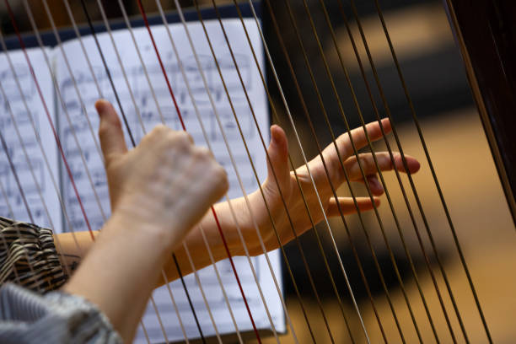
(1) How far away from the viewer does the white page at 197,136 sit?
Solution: 76.8 cm
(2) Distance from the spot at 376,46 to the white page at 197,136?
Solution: 27.4 cm
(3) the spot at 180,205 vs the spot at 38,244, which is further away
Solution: the spot at 38,244
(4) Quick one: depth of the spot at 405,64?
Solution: 93.4 cm
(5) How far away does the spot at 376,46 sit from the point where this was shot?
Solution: 92.7 cm
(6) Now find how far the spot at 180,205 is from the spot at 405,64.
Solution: 55.8 cm
